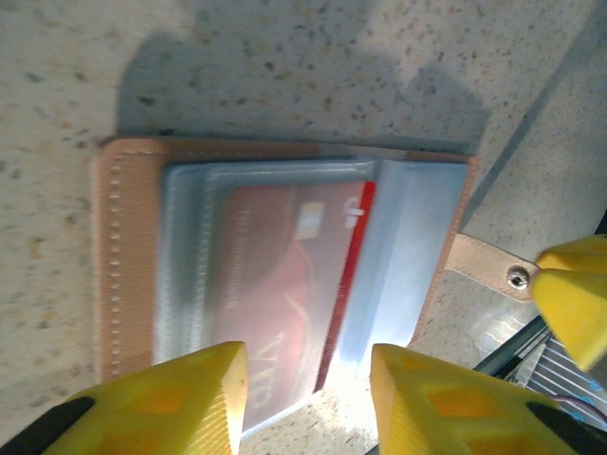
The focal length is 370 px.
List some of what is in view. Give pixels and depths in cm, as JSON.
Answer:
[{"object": "sleeved red card", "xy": [285, 274], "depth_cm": 10.5}, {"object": "card holder", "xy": [122, 265], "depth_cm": 8.1}]

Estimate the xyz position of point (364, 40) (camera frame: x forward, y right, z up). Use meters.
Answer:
(0.107, 0.018, 0.054)

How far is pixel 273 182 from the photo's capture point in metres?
0.090

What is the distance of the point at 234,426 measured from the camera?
0.082 meters

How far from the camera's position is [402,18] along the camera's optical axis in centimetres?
11.3

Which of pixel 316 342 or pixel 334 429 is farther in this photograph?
pixel 334 429

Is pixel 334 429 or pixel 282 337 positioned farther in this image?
pixel 334 429

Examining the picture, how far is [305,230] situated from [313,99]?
37 millimetres

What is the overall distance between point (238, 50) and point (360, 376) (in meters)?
0.141

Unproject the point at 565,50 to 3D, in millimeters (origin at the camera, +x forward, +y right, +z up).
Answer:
(209, 150, 101)

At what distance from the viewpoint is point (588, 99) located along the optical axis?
27.2cm

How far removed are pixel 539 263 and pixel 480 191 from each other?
47 mm

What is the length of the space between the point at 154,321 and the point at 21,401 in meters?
0.032

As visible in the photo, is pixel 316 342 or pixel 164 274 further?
pixel 316 342

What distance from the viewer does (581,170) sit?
1.132 feet

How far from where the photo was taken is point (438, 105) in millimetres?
145

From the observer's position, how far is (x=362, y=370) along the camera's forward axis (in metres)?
0.165

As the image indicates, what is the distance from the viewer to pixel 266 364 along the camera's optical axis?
0.115 metres
